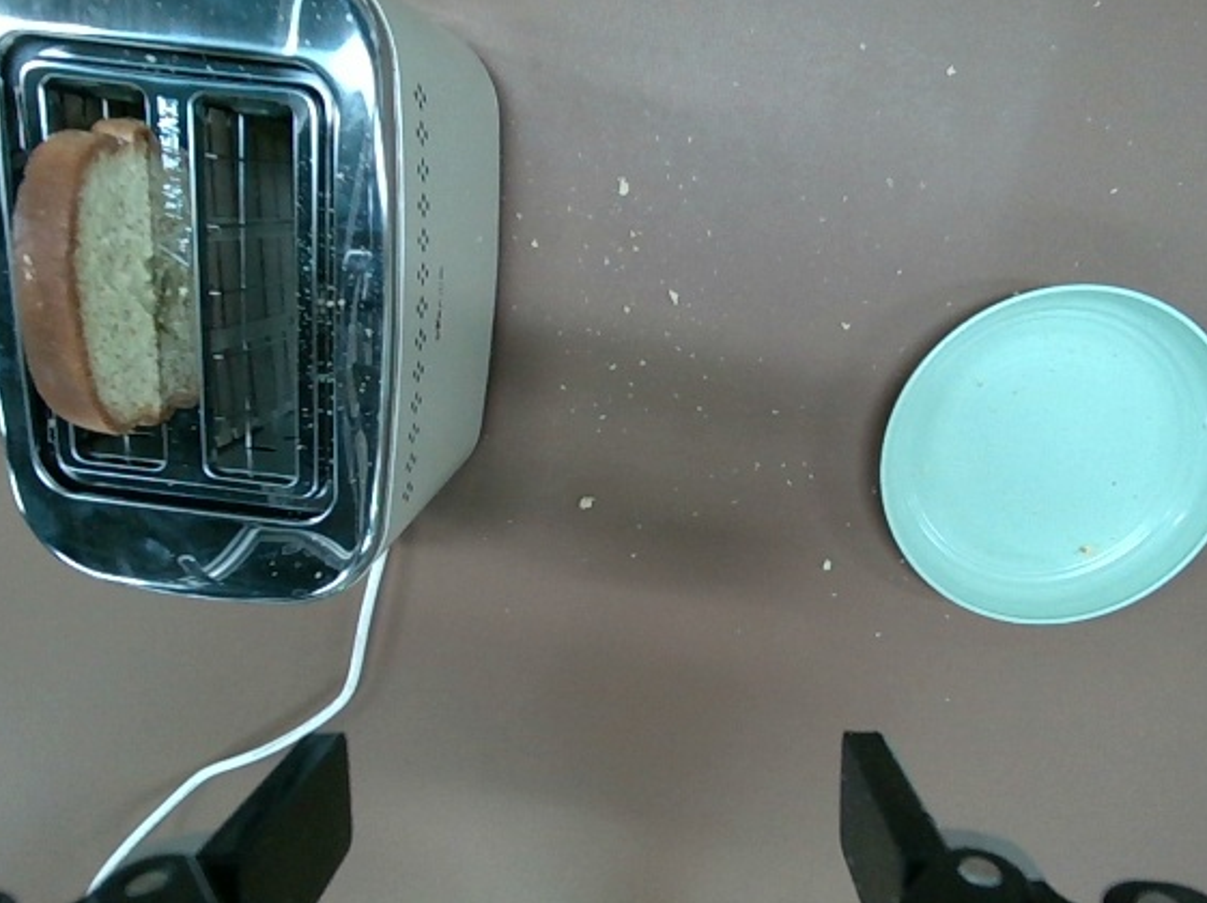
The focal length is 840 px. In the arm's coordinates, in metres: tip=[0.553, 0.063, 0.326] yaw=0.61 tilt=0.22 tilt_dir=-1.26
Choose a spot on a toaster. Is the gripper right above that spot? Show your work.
Toaster: at (433, 276)
Where the gripper would land: (670, 372)
Gap right in the image ≈ -0.089 m
Gap up in the image ≈ 0.071 m
Image right, in the arm's axes = (cos(yaw), sin(yaw)) = (cos(0.61), sin(0.61)) = (0.820, 0.573)
Image up, in the arm's axes = (-sin(yaw), cos(yaw)) = (-0.573, 0.820)
Move = gap right * image right + gap up * image up = -0.089 * (0.820, 0.573) + 0.071 * (-0.573, 0.820) = (-0.114, 0.007) m
New position = tip + move = (0.553, 0.063) + (-0.114, 0.007) = (0.439, 0.070) m
Length of the move = sqrt((-0.114)^2 + 0.007^2) = 0.114 m
Lined up (within 0.02 m)? 0.114 >= 0.02, so no
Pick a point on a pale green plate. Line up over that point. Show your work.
Pale green plate: at (1061, 452)
Where the gripper would land: (670, 372)
Gap right in the image ≈ 0.226 m
Gap up in the image ≈ -0.047 m
Image right, in the arm's axes = (cos(yaw), sin(yaw)) = (cos(0.61), sin(0.61)) = (0.820, 0.573)
Image up, in the arm's axes = (-sin(yaw), cos(yaw)) = (-0.573, 0.820)
Move = gap right * image right + gap up * image up = 0.226 * (0.820, 0.573) + (-0.047) * (-0.573, 0.820) = (0.212, 0.091) m
New position = tip + move = (0.553, 0.063) + (0.212, 0.091) = (0.765, 0.154) m
Length of the move = sqrt(0.212^2 + 0.091^2) = 0.231 m
Already lined up (within 0.02 m)? 0.231 >= 0.02, so no
